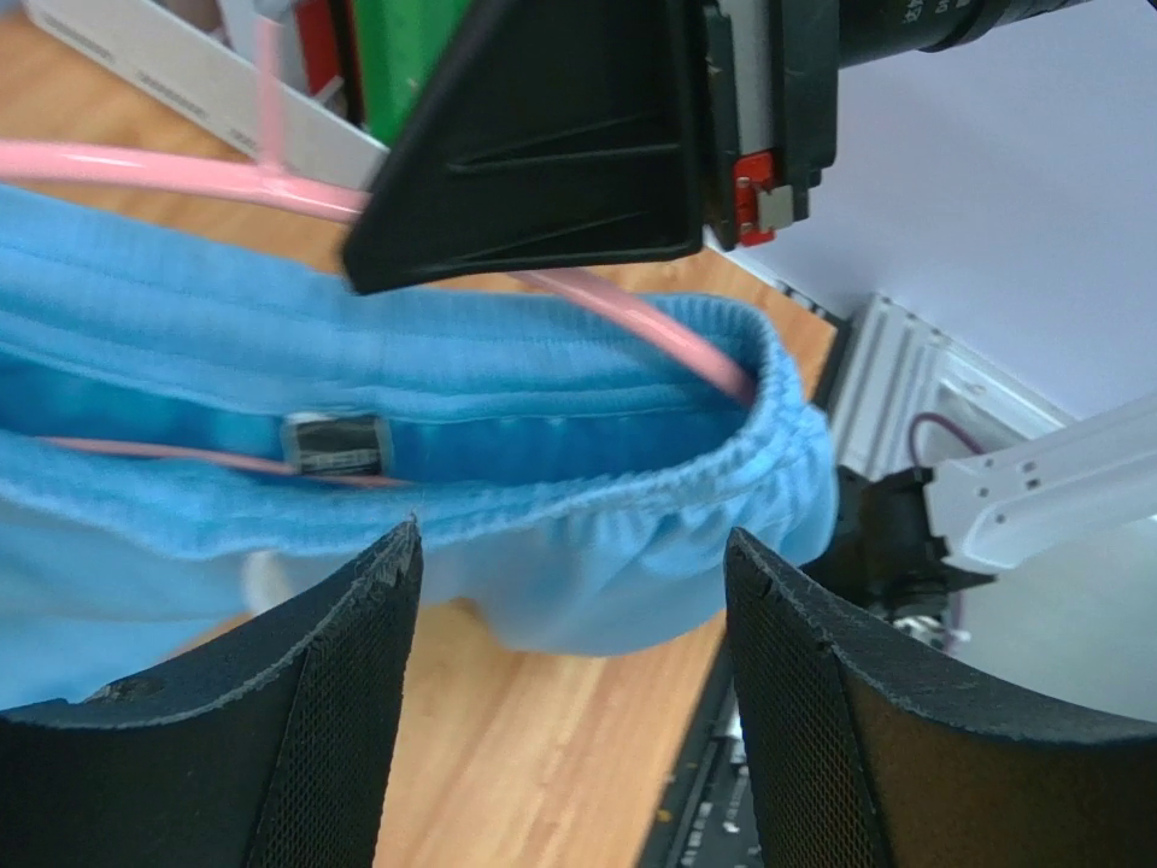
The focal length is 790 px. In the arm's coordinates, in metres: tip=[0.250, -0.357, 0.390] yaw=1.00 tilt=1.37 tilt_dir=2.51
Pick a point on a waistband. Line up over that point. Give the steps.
Waistband: pixel (517, 409)
Going straight down, the gripper lands at: (392, 749)
Error right in the image: about -0.002 m
Error up in the image: about 0.056 m
Image right, in the arm's axes = (cos(yaw), sin(yaw)) = (cos(1.00), sin(1.00)) = (0.540, 0.841)
Image up, in the arm's axes = (-sin(yaw), cos(yaw)) = (-0.841, 0.540)
Move = error right * image right + error up * image up = -0.002 * (0.540, 0.841) + 0.056 * (-0.841, 0.540) = (-0.048, 0.029) m
New position = tip + move = (0.250, -0.357) + (-0.048, 0.029) = (0.202, -0.328) m
Distance to move = sqrt((-0.048)^2 + 0.029^2) = 0.056 m
Lined up to begin with (within 0.02 m)? 0.056 >= 0.02, so no
